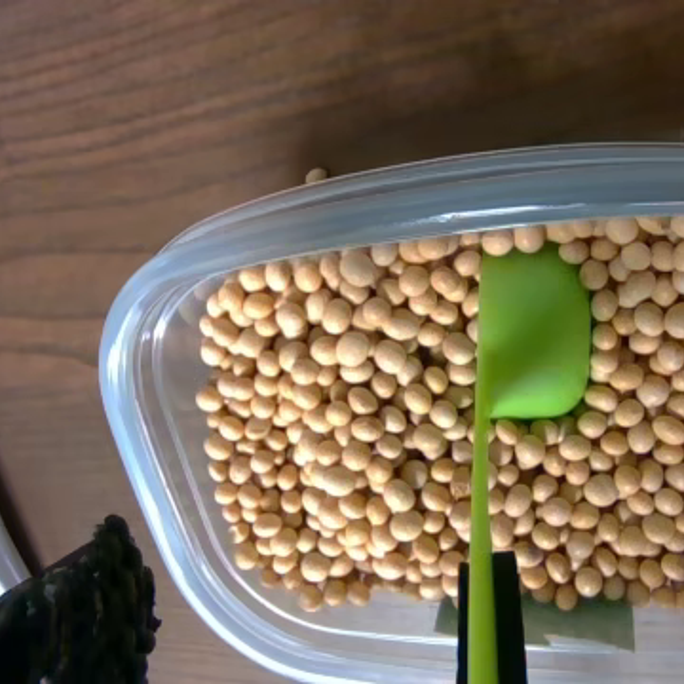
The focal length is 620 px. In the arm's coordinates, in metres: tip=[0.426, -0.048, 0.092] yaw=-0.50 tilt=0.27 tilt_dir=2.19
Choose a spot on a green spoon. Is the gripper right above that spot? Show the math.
Green spoon: pixel (532, 377)
Spot straight below the gripper: (486, 424)
Offset right in the image: about 0.010 m
Offset up in the image: about 0.013 m
Image right, in the arm's axes = (cos(yaw), sin(yaw)) = (cos(-0.50), sin(-0.50)) = (0.878, -0.479)
Image up, in the arm's axes = (-sin(yaw), cos(yaw)) = (0.479, 0.878)
Move = offset right * image right + offset up * image up = 0.010 * (0.878, -0.479) + 0.013 * (0.479, 0.878) = (0.015, 0.007) m
Goal = tip + move = (0.426, -0.048) + (0.015, 0.007) = (0.441, -0.041) m
Distance to move = sqrt(0.015^2 + 0.007^2) = 0.017 m
Lined up (within 0.02 m)? 0.017 < 0.02, so yes
